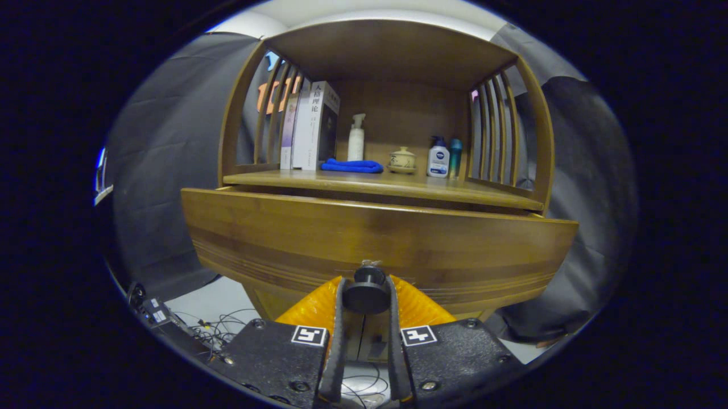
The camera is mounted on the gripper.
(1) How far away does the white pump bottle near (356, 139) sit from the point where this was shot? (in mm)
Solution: 474 mm
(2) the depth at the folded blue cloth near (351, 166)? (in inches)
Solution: 15.9 in
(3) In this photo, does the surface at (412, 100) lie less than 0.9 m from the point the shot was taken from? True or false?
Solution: true
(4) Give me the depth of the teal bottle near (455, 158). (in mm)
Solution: 480 mm
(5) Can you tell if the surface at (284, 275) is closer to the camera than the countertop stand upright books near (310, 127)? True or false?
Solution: true
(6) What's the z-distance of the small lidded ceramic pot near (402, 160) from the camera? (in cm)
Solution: 45.0 cm
